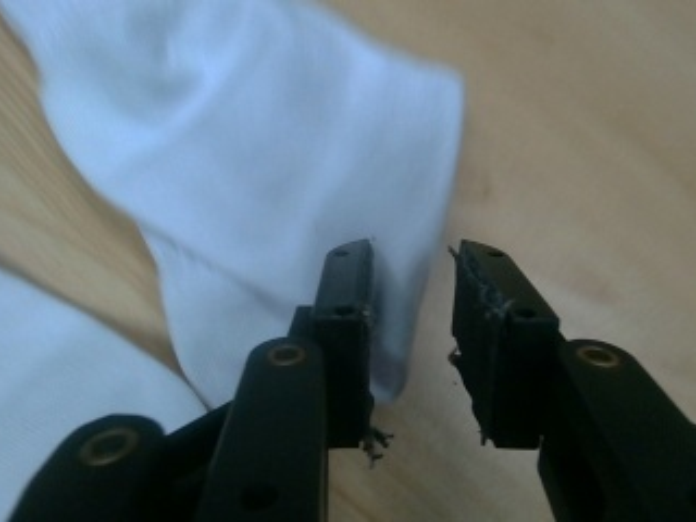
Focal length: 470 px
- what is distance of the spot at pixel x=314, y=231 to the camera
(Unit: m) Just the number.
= 0.12
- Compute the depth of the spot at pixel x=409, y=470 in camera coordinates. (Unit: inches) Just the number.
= 5
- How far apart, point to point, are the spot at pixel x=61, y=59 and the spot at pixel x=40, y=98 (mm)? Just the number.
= 13
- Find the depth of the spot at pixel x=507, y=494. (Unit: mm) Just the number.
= 128
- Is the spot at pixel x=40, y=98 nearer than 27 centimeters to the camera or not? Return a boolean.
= true
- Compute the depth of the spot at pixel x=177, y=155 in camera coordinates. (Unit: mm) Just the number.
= 127
